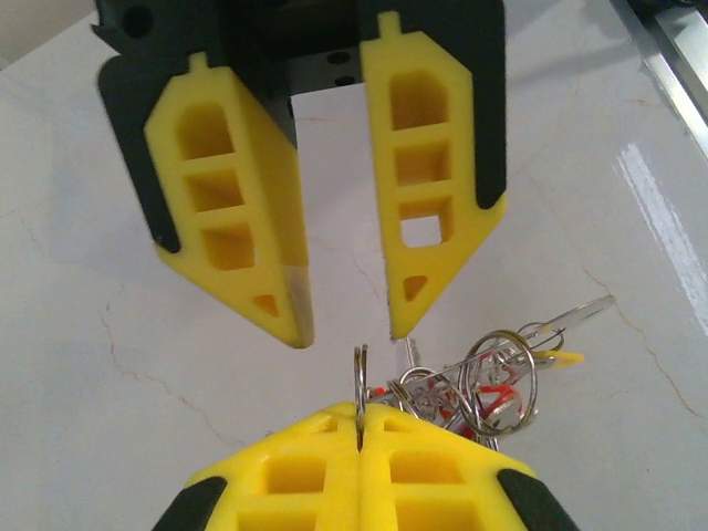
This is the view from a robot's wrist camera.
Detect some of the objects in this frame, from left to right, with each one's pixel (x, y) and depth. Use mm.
1. yellow plastic piece: [228, 175], 88 mm
2. yellow plastic piece: [419, 97], 86 mm
3. yellow plastic piece: [562, 358], 253 mm

